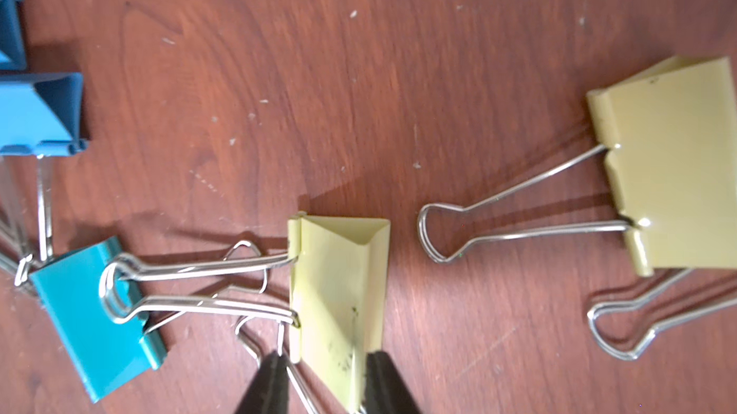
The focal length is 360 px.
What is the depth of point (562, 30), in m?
0.102
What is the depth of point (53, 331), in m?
0.150
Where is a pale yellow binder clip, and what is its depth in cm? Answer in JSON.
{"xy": [333, 256], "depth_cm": 11.1}
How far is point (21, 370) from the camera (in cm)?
15.7
